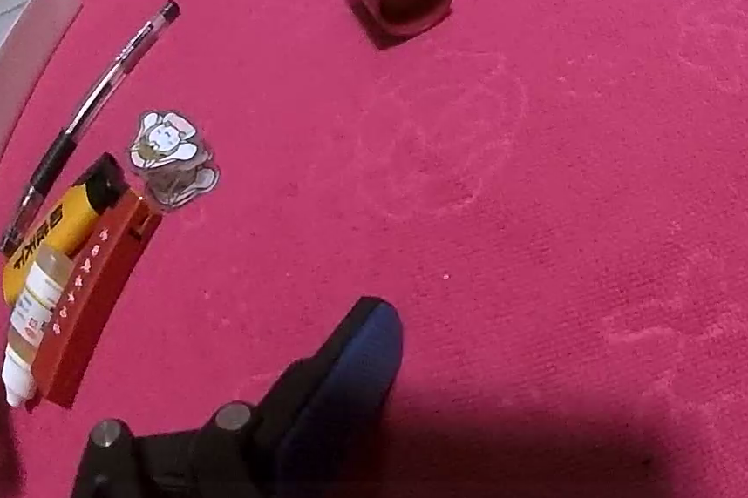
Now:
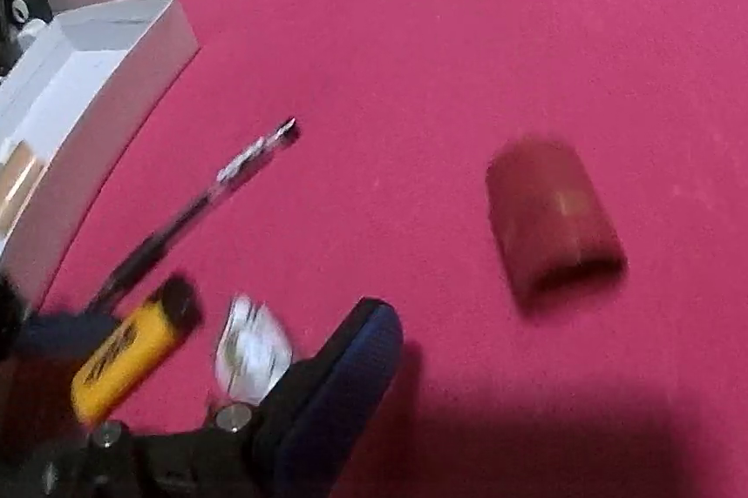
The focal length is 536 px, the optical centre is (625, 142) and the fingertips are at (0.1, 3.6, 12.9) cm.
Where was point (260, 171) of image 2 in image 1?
[150, 49]
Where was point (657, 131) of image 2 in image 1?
out of view
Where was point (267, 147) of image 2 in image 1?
[154, 28]
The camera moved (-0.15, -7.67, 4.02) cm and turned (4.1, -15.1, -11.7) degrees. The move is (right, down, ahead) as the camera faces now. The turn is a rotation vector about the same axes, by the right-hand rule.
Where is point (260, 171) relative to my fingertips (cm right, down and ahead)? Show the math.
Match in image 1: (150, 49)
Lens distortion: too large to triangulate
Depth by eye ~ 18.3 cm
Right of the camera ~ -15.0 cm
Down from the camera ~ 1.2 cm
Offset = (right, down, depth) - fingertips = (-15.0, 1.2, 18.3) - (0.1, 3.6, 12.9) = (-15.1, -2.4, 5.4) cm
Between the fingers? no
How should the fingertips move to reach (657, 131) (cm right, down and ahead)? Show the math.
Match in image 1: out of view, so can't triangulate
Depth by eye ~ 17.9 cm
Right of the camera = (x - centre x) * depth / focal length = (657 - 625) * 17.9 / 536 = 1.1 cm
Down from the camera = (y - centre y) * depth / focal length = (131 - 142) * 17.9 / 536 = -0.4 cm
Offset = (right, down, depth) - fingertips = (1.1, -0.4, 17.9) - (0.1, 3.6, 12.9) = (1.0, -4.0, 5.0) cm
Between the fingers? no
